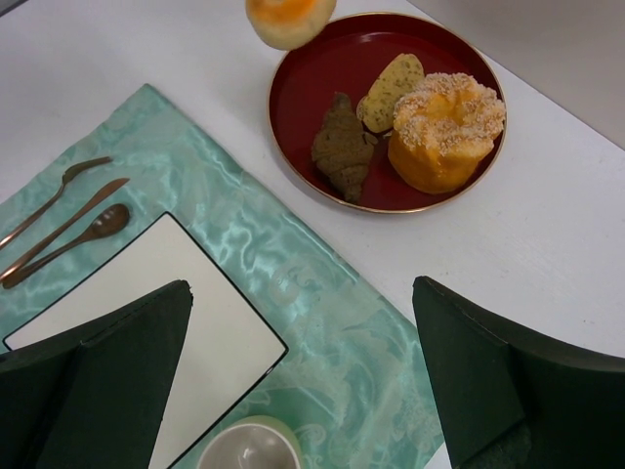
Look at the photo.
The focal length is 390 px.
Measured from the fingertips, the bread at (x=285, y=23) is 0.269 m away.
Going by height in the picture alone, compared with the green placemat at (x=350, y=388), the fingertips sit higher.
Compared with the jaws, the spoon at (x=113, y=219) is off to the left.
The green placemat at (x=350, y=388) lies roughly 0.287 m from the fingertips.
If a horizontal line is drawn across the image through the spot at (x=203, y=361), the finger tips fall above it.
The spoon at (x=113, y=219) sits 0.447 m from the camera.
